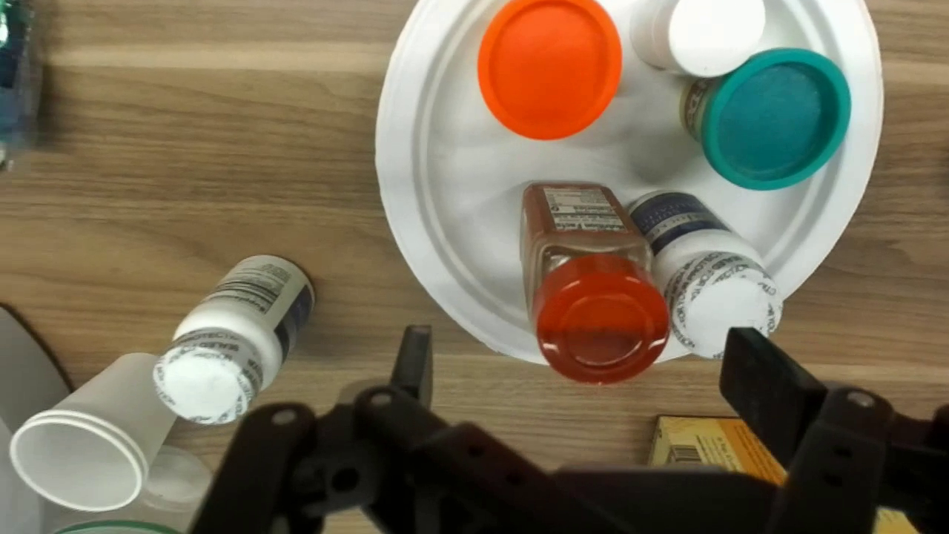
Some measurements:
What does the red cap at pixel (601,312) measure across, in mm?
About 42 millimetres

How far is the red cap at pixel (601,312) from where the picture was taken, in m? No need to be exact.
About 0.17 metres

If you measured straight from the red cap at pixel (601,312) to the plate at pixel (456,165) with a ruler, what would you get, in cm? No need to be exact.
About 12 centimetres

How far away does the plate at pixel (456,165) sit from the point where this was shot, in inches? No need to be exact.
About 10 inches

